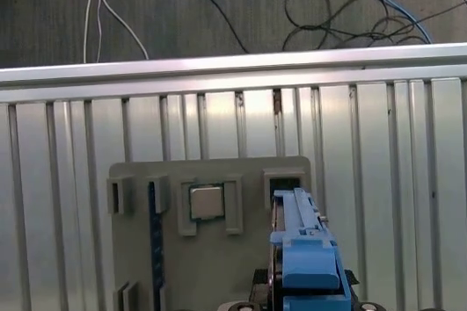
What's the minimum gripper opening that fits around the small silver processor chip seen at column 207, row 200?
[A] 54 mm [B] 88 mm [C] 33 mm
C

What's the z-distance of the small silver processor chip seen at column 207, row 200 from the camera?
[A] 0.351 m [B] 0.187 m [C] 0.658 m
A

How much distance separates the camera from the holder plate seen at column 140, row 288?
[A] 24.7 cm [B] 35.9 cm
B

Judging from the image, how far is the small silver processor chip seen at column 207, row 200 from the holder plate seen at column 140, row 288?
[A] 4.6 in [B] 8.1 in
A

